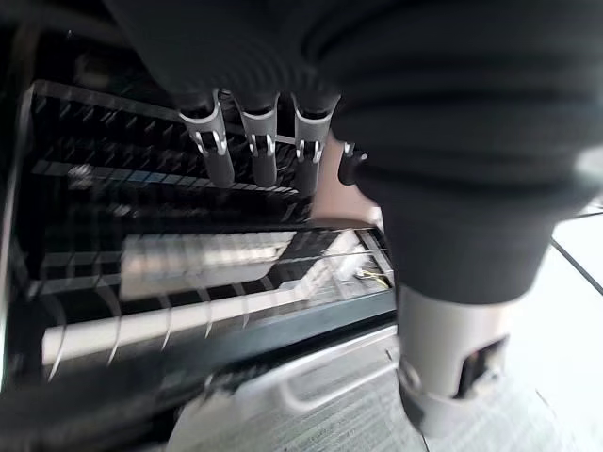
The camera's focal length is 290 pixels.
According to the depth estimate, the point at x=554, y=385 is 1.18 m from the camera.
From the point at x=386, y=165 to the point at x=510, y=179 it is 0.02 m.
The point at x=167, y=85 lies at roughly 0.08 m from the camera.
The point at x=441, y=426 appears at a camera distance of 0.08 m.
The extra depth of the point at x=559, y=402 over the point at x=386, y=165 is 1.06 m.
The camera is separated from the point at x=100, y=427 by 0.17 m.
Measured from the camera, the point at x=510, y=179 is 0.05 m away.
